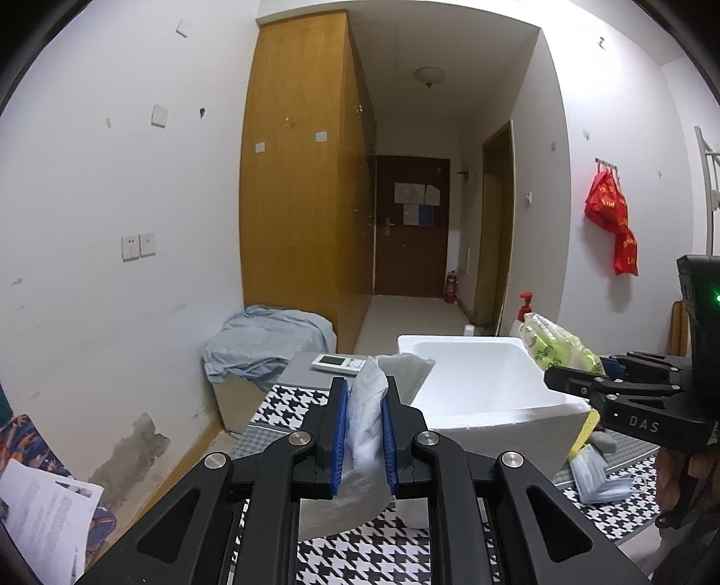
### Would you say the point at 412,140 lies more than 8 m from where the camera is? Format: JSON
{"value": false}

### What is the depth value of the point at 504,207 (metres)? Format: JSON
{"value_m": 2.16}

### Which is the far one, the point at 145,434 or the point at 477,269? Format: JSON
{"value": "point at 477,269"}

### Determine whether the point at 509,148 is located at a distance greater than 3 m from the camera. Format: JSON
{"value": false}

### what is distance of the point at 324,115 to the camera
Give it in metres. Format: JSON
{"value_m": 1.20}

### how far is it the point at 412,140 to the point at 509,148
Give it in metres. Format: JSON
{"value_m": 1.91}

